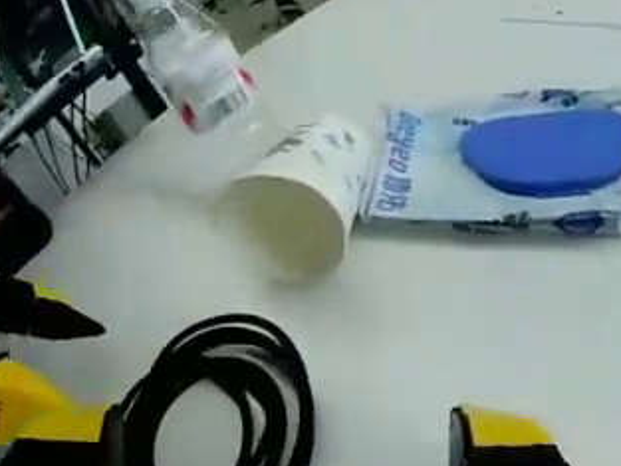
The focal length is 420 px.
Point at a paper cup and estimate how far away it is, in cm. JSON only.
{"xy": [294, 205], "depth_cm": 19.1}
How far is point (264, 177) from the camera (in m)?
0.188
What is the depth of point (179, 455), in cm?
17.1
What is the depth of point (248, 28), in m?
4.532
